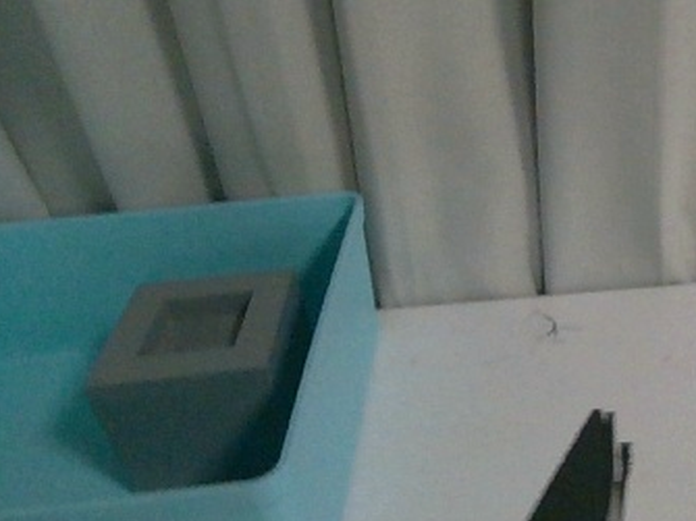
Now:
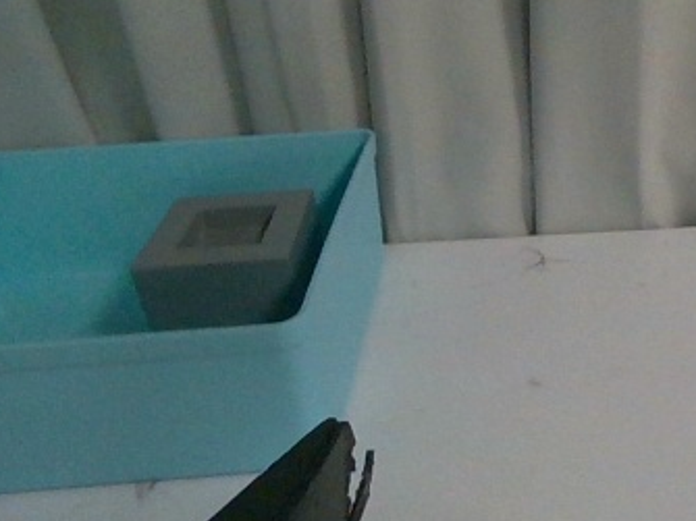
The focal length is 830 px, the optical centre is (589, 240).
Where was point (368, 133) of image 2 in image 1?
[355, 196]
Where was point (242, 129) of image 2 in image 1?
[208, 185]
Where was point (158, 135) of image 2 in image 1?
[114, 198]
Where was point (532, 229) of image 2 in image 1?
[541, 288]
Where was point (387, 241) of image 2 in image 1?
[380, 308]
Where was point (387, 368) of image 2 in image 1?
[386, 475]
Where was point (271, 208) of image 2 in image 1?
[246, 296]
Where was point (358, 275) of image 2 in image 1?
[349, 370]
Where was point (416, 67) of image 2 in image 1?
[407, 122]
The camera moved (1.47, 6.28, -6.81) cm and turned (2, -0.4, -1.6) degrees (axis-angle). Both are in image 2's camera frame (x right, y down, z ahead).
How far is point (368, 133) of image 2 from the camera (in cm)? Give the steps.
In image 1: (355, 196)
Lens distortion: small
With the camera's turn undone = (355, 196) rotated by (-2, 0.4, 1.6) degrees = (362, 219)
Parallax in y = 219 - 133 = 86 px
Pixels from centre = 219 - 240 = -21 px
Depth = (focal length × move down - pixels from centre × move ahead) / parallax = (830 × 6.28 - (-21) × (-6.81)) / 86 = (5212.4 - 143.01) / 86 = 5069.39 / 86 = 58.9 cm
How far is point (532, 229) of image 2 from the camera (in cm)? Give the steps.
In image 1: (541, 288)
Lens distortion: small
With the camera's turn undone = (541, 288) rotated by (-2, 0.4, 1.6) degrees = (545, 316)
Parallax in y = 316 - 229 = 87 px
Pixels from centre = 316 - 240 = 76 px
Depth = (focal length × move down - pixels from centre × move ahead) / parallax = (830 × 6.28 - 76 × (-6.81)) / 87 = (5212.4 - (-517.56)) / 87 = 5729.96 / 87 = 65.9 cm
